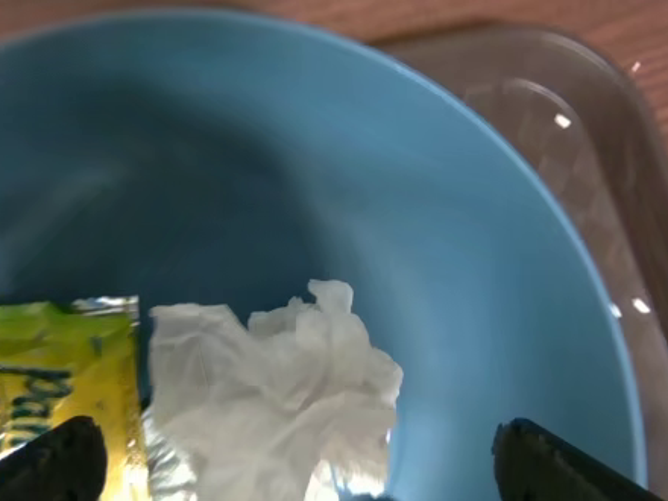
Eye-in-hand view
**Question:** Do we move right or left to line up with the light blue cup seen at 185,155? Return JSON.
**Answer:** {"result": "left"}

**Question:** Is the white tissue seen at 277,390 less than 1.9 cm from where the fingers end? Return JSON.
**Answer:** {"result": false}

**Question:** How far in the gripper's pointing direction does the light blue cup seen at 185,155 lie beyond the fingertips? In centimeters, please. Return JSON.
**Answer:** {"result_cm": 7.7}

